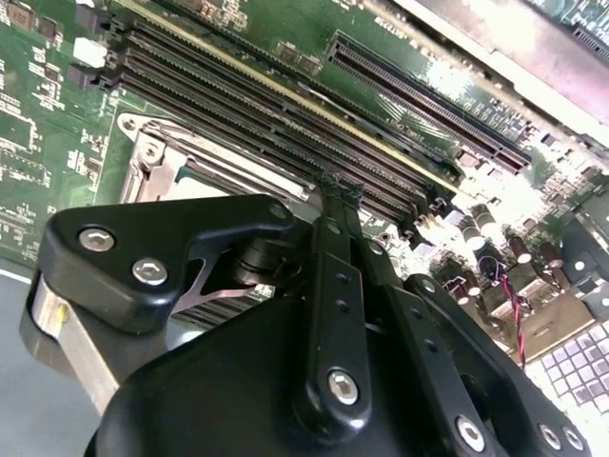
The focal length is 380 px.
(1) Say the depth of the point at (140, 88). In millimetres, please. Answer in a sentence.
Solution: Looking through the camera, the point at (140, 88) is about 143mm away.
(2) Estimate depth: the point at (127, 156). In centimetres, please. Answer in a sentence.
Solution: Looking through the camera, the point at (127, 156) is about 16.6cm away.
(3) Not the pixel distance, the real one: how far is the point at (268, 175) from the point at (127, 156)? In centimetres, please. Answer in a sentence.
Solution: From the point at (268, 175) to the point at (127, 156) it is 6.4cm.
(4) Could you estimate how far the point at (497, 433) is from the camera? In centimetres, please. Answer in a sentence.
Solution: The point at (497, 433) appears at a camera distance of 8.3cm.
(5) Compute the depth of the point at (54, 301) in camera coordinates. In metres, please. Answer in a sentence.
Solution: The estimated depth of the point at (54, 301) from the camera is 0.072m.
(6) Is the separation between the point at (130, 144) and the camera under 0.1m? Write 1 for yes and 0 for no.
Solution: 0
